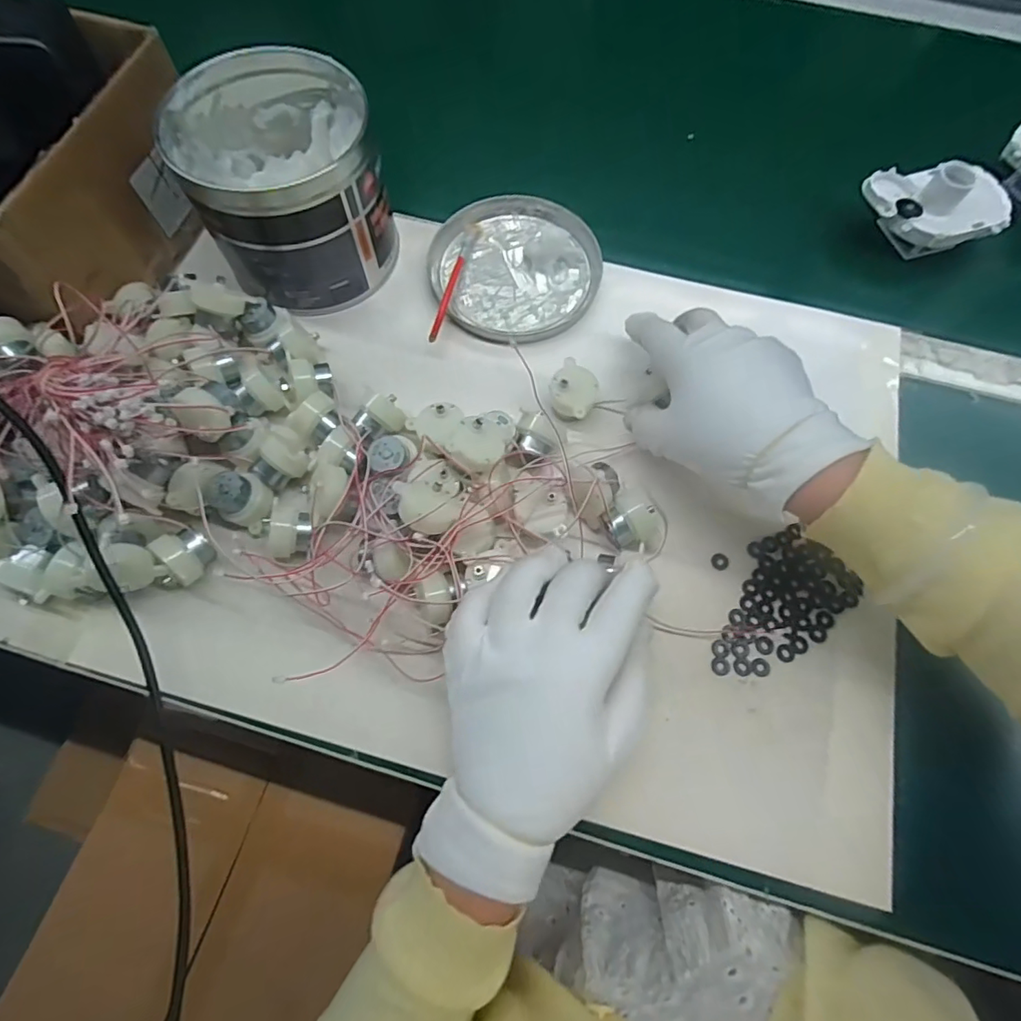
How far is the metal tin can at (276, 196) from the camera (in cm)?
37.5
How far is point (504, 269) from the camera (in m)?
0.40
